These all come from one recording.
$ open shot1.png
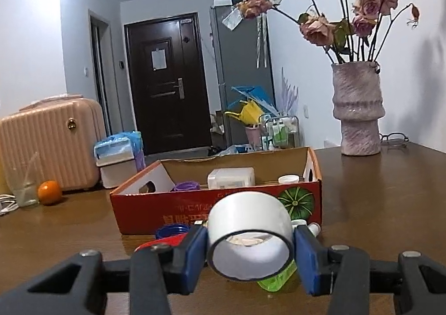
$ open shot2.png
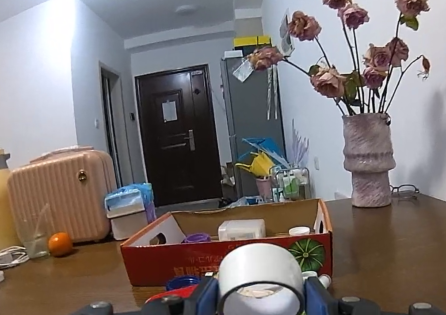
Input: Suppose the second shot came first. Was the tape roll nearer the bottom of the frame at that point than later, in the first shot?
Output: yes
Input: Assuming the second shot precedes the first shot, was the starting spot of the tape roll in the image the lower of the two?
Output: yes
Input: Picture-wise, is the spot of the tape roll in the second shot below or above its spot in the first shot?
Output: below
